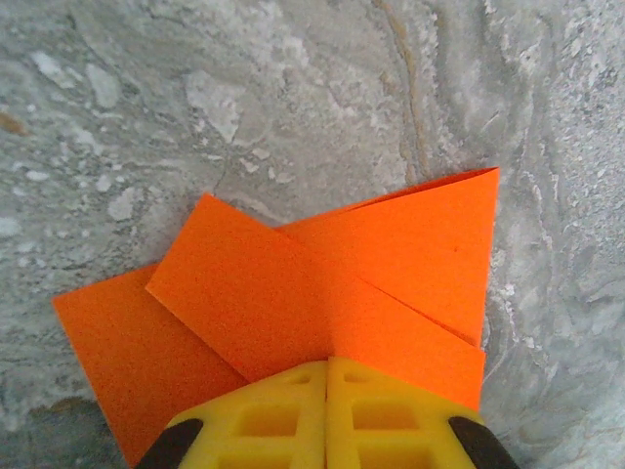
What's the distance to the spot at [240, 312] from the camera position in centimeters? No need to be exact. It's about 7 cm away.
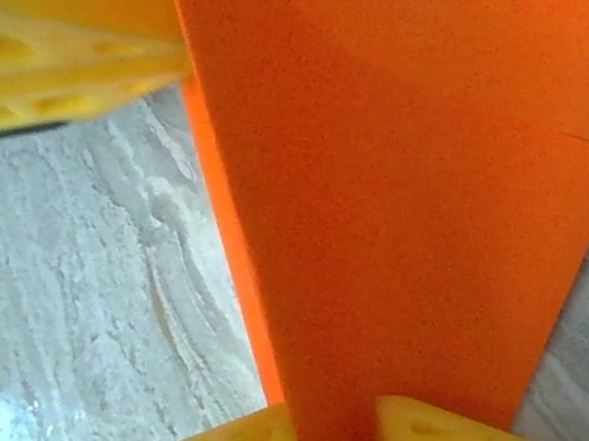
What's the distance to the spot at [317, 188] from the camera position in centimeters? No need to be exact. It's about 9 cm away.
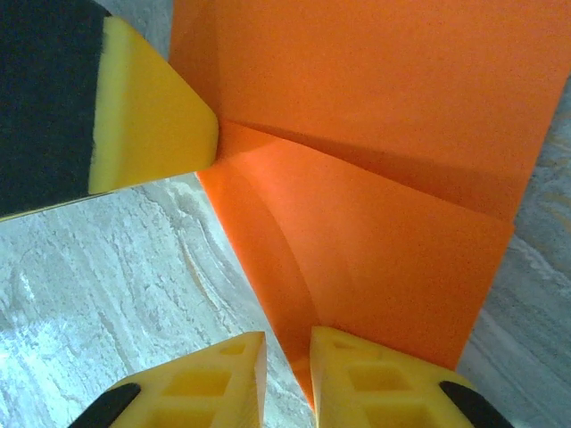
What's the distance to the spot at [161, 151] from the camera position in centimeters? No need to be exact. It's about 8 cm away.
